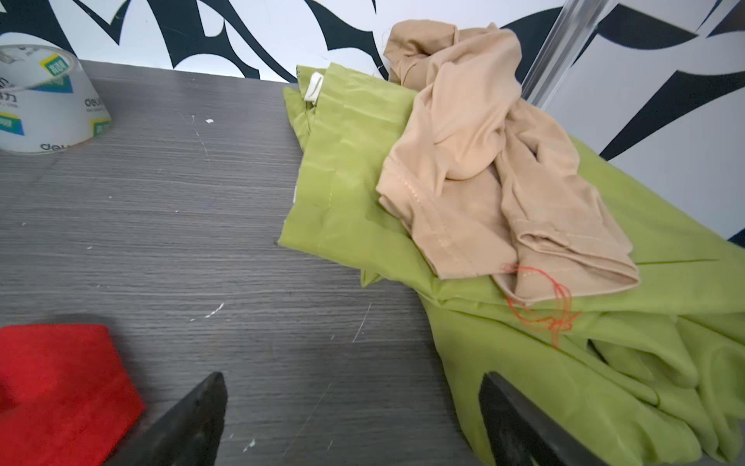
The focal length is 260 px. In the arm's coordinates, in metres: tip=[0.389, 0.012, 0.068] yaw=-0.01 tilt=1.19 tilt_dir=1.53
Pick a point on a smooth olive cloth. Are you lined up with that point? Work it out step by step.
Smooth olive cloth: at (650, 402)
Spot straight below the gripper: (345, 413)
Error right in the image ≈ 0.143 m
Error up in the image ≈ 0.000 m
Image right, in the arm's axes = (cos(yaw), sin(yaw)) = (cos(-0.01), sin(-0.01)) = (1.000, -0.010)
Image up, in the arm's axes = (-sin(yaw), cos(yaw)) = (0.010, 1.000)
Move = error right × image right + error up × image up = 0.143 × (1.000, -0.010) + 0.000 × (0.010, 1.000) = (0.143, -0.001) m
Goal = tip + move = (0.389, 0.012) + (0.143, -0.001) = (0.532, 0.011) m
Length of the move = √(0.143² + (-0.001)²) = 0.143 m
Lined up (within 0.02 m)? 0.143 ≥ 0.02, so no
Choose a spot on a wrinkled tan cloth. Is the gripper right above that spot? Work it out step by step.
Wrinkled tan cloth: at (490, 198)
Spot straight below the gripper: (345, 413)
Error right in the image ≈ 0.088 m
Error up in the image ≈ 0.102 m
Image right, in the arm's axes = (cos(yaw), sin(yaw)) = (cos(-0.01), sin(-0.01)) = (1.000, -0.010)
Image up, in the arm's axes = (-sin(yaw), cos(yaw)) = (0.010, 1.000)
Move = error right × image right + error up × image up = 0.088 × (1.000, -0.010) + 0.102 × (0.010, 1.000) = (0.089, 0.101) m
Goal = tip + move = (0.389, 0.012) + (0.089, 0.101) = (0.478, 0.113) m
Length of the move = √(0.089² + 0.101²) = 0.135 m
Lined up (within 0.02 m)? 0.135 ≥ 0.02, so no
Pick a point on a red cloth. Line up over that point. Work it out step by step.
Red cloth: at (71, 403)
Spot straight below the gripper: (345, 413)
Error right in the image ≈ -0.119 m
Error up in the image ≈ 0.000 m
Image right, in the arm's axes = (cos(yaw), sin(yaw)) = (cos(-0.01), sin(-0.01)) = (1.000, -0.010)
Image up, in the arm's axes = (-sin(yaw), cos(yaw)) = (0.010, 1.000)
Move = error right × image right + error up × image up = -0.119 × (1.000, -0.010) + 0.000 × (0.010, 1.000) = (-0.119, 0.001) m
Goal = tip + move = (0.389, 0.012) + (-0.119, 0.001) = (0.270, 0.013) m
Length of the move = √((-0.119)² + 0.001²) = 0.119 m
Lined up before moving (within 0.02 m)? 0.119 ≥ 0.02, so no
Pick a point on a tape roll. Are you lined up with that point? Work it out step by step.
Tape roll: at (52, 110)
Spot straight below the gripper: (345, 413)
Error right in the image ≈ -0.247 m
Error up in the image ≈ 0.192 m
Image right, in the arm's axes = (cos(yaw), sin(yaw)) = (cos(-0.01), sin(-0.01)) = (1.000, -0.010)
Image up, in the arm's axes = (-sin(yaw), cos(yaw)) = (0.010, 1.000)
Move = error right × image right + error up × image up = -0.247 × (1.000, -0.010) + 0.192 × (0.010, 1.000) = (-0.245, 0.194) m
Goal = tip + move = (0.389, 0.012) + (-0.245, 0.194) = (0.144, 0.206) m
Length of the move = √((-0.245)² + 0.194²) = 0.313 m
Lined up (within 0.02 m)? 0.313 ≥ 0.02, so no
